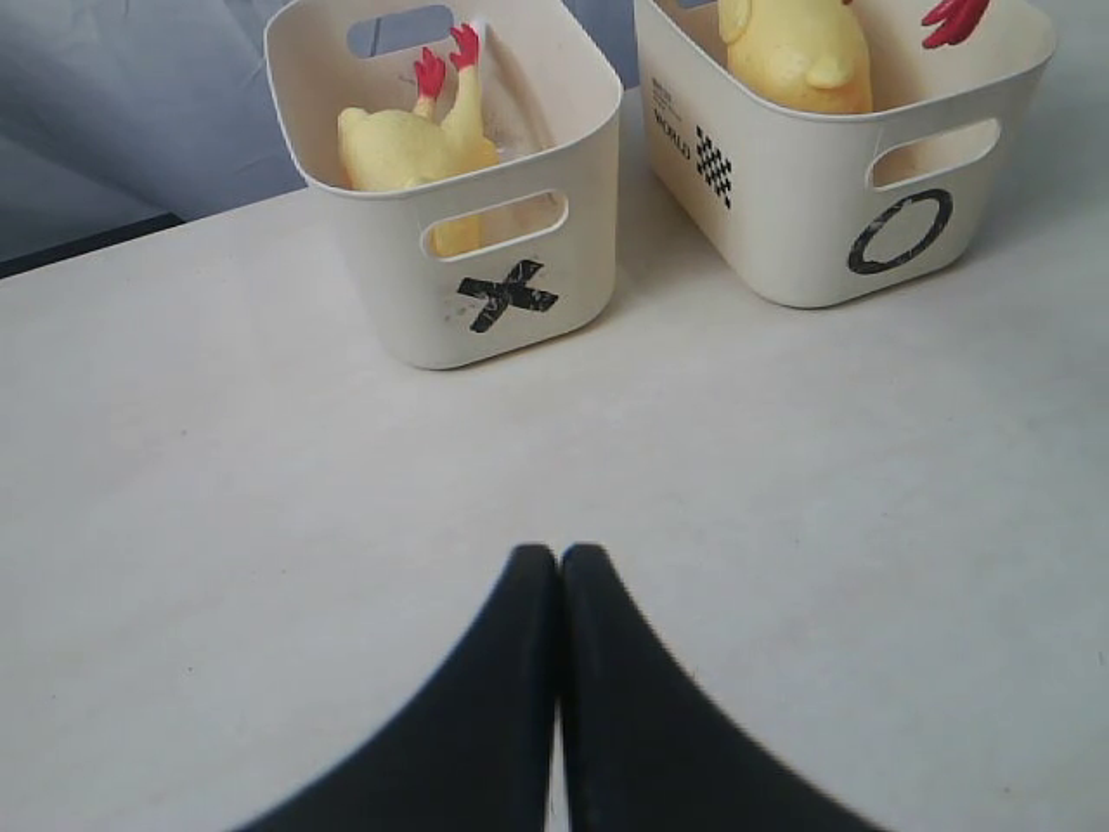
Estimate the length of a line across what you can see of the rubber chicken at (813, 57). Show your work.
Actual span ≈ 8.3 cm
Opposite edges: (728, 57), (869, 57)
Span in pixels = 869 - 728 = 141 px
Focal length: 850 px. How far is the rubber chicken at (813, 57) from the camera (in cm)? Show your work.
Depth = focal length * actual span / span in pixels = 850 * 8.3 / 141 = 50.0 cm
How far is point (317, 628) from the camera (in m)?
0.420
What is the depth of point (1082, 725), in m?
0.359
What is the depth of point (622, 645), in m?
0.088
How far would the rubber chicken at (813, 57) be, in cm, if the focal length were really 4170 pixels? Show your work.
Depth = focal length * actual span / span in pixels = 4170 * 8.3 / 141 = 245.5 cm
